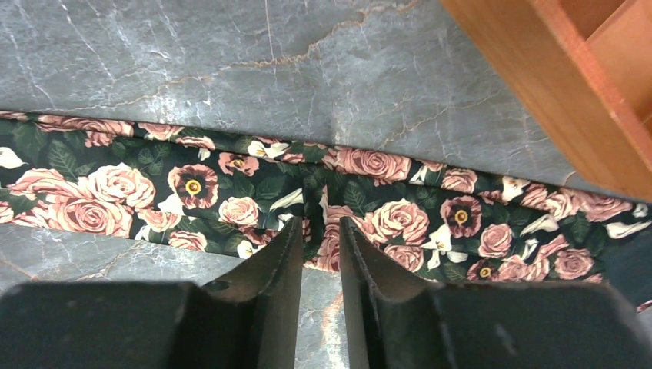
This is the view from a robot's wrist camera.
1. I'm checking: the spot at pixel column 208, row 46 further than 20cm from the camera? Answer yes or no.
No
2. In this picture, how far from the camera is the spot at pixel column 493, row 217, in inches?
6.9in
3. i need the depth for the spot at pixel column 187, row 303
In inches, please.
1.6in
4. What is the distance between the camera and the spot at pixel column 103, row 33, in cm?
14.6cm
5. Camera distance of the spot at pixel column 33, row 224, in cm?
15.9cm
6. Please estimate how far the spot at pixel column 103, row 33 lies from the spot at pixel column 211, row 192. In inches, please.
3.3in
